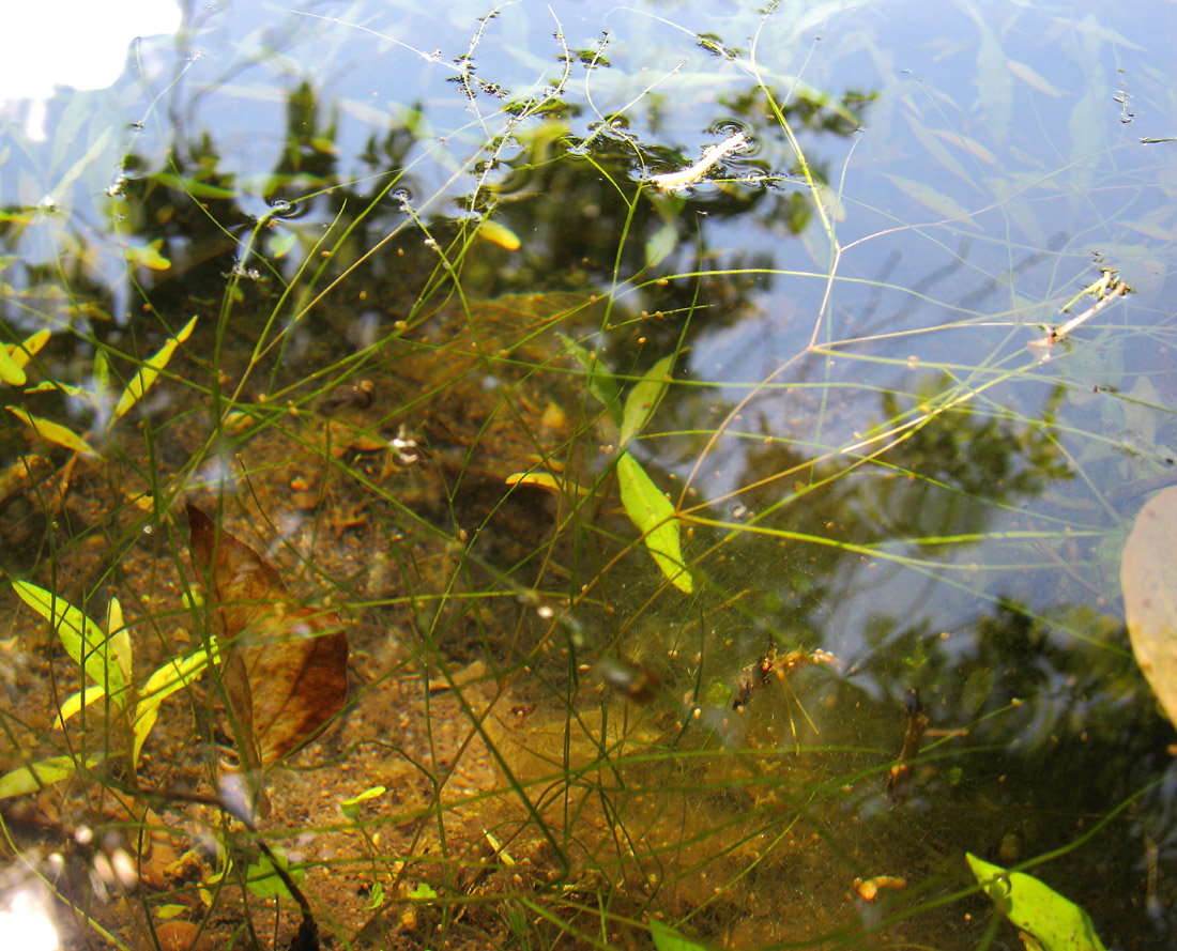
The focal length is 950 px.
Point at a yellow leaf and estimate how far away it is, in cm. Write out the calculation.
Location: (151, 370)
Edge pixels: (115, 417), (196, 318)
Size in the image = sqrt((196 - 115)^2 + (417 - 318)^2) = 128 px
True size ≈ 4.6 cm
Distance from the camera = focal length * true size / size in the image = 950 * 4.6 / 128 = 34.1 cm
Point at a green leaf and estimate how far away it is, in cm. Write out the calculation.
Location: (654, 520)
Edge pixels: (622, 454), (687, 594)
Size in the image = sqrt((687 - 622)^2 + (594 - 454)^2) = 154 px
True size ≈ 5.0 cm
Distance from the camera = focal length * true size / size in the image = 950 * 5.0 / 154 = 30.8 cm
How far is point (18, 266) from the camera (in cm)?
37.9
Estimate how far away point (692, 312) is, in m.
0.38
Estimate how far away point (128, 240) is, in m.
0.39
